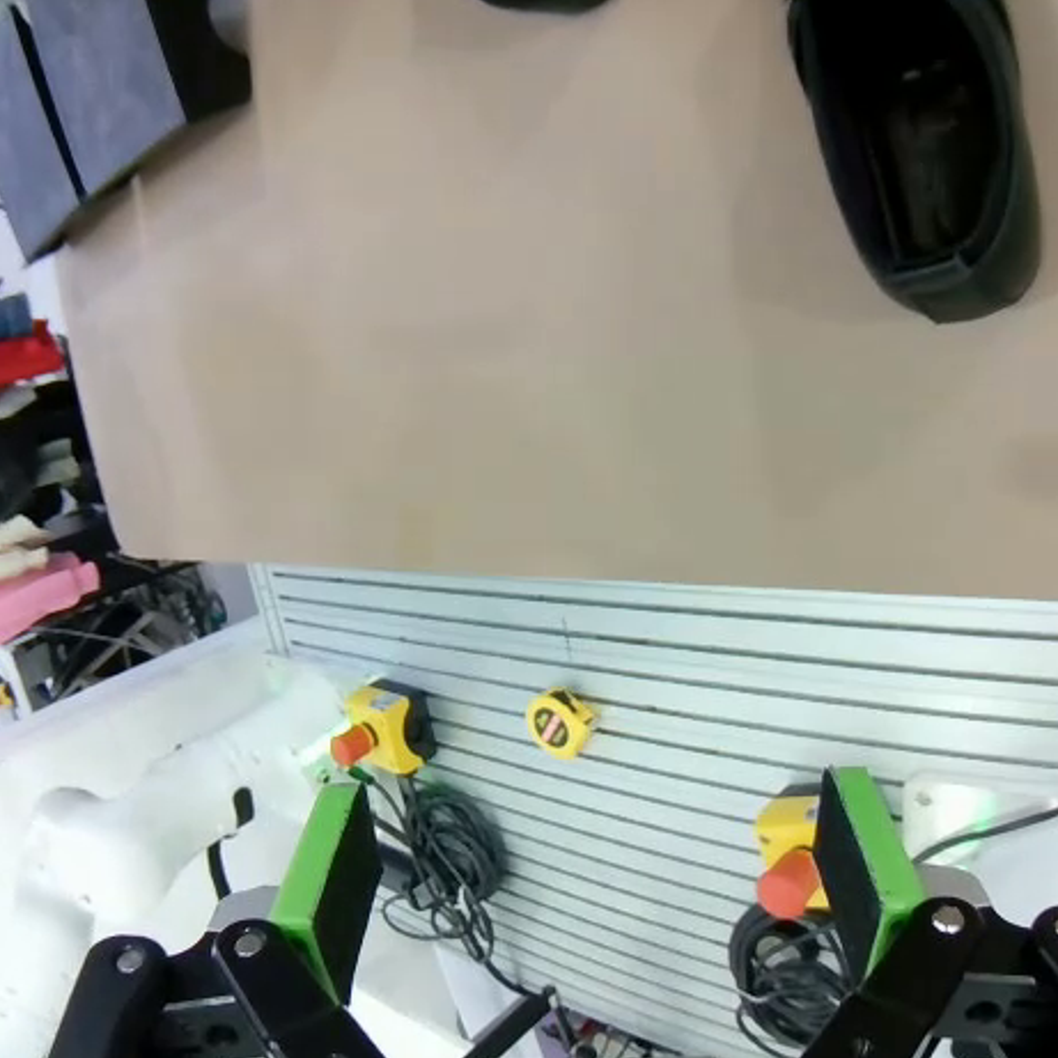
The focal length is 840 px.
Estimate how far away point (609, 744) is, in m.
0.724
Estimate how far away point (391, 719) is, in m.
0.838
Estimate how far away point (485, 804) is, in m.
0.870
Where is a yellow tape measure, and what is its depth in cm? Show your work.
Position in the image: (561, 721)
Edges: (532, 702), (585, 743)
Size in pixels = sqrt((585 - 532)^2 + (743 - 702)^2) = 67 px
Actual size: about 6.0 cm
Depth = focal length * actual size / size in pixels = 840 * 6.0 / 67 = 75.2 cm
